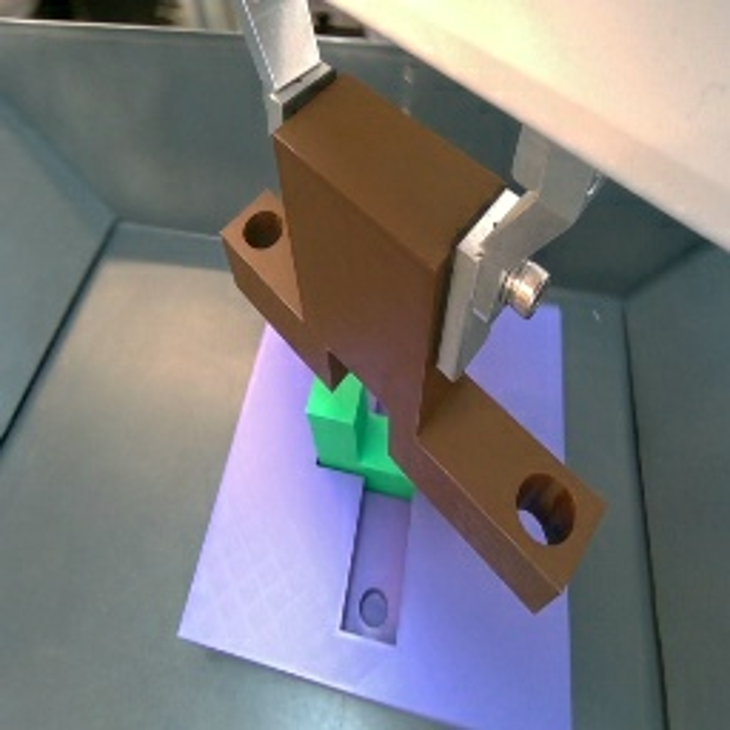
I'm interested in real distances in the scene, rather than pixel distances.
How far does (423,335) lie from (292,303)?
0.09 m

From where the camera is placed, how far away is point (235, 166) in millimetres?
419

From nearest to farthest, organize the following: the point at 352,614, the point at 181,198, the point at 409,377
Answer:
the point at 409,377 → the point at 352,614 → the point at 181,198

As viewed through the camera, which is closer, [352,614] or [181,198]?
[352,614]

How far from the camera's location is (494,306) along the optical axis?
0.372ft

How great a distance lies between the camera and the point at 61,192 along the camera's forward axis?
0.45m

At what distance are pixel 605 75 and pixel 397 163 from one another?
0.07 metres

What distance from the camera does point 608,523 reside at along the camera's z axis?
334mm

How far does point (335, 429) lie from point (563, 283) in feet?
0.88

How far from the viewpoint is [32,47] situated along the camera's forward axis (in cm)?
38.1

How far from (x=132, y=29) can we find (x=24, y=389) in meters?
0.26

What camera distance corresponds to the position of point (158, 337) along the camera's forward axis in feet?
1.40

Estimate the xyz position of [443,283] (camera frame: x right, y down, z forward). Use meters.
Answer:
(0.022, -0.015, 0.112)

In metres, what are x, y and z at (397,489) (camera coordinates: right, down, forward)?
(0.028, 0.065, 0.308)

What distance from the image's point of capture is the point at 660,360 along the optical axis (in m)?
0.36

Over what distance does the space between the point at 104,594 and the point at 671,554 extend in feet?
1.35

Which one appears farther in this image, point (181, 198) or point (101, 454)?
point (181, 198)

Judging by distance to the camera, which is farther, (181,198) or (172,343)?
(181,198)

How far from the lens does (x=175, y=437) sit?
0.38 metres

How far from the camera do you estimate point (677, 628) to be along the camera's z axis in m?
0.29

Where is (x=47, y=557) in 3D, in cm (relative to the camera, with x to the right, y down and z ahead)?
(-24.4, 11.4, 34.7)

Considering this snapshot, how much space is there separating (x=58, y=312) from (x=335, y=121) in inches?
16.54

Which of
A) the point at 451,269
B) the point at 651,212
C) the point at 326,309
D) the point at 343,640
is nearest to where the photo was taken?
the point at 451,269
